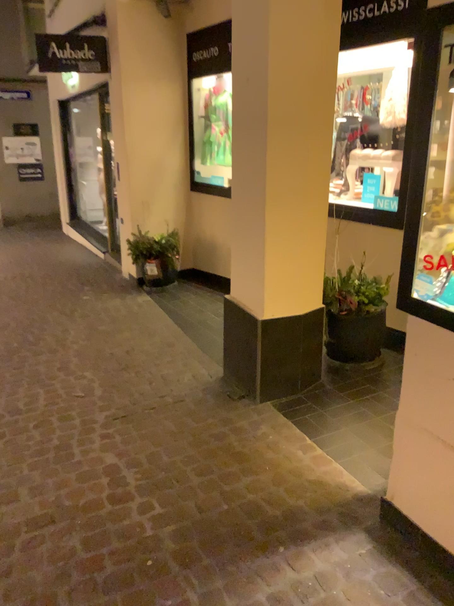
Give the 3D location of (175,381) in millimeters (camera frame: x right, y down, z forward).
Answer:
(-323, 535, 3176)

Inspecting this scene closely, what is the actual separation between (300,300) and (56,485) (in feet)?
4.88

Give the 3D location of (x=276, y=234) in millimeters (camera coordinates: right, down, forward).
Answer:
(255, -312, 2533)

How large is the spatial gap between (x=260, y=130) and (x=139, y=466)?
1.70 metres

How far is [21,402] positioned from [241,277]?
1.50 m

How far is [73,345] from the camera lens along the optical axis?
3863 millimetres

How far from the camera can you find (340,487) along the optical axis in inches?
81.5

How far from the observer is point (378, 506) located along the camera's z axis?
76.5 inches

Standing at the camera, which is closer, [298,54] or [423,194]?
[423,194]

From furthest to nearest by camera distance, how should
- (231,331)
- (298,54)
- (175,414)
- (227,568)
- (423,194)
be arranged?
(231,331) → (175,414) → (298,54) → (227,568) → (423,194)

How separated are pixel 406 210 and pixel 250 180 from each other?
1.22 metres

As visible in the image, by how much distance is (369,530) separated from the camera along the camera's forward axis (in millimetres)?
1826

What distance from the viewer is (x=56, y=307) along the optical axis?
15.9 ft

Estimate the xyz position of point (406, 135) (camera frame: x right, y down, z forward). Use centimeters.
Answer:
(55, -49, 154)

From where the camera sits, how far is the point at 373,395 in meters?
2.77

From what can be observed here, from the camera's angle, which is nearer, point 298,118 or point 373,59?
point 298,118

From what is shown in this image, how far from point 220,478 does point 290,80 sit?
1823 millimetres

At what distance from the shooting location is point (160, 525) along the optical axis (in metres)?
1.90

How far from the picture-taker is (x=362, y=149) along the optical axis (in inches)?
139

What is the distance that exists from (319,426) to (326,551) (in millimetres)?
831

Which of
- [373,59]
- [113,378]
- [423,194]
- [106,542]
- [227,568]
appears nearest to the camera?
[423,194]

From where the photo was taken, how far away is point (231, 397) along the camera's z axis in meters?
2.90

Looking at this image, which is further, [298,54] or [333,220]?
[333,220]
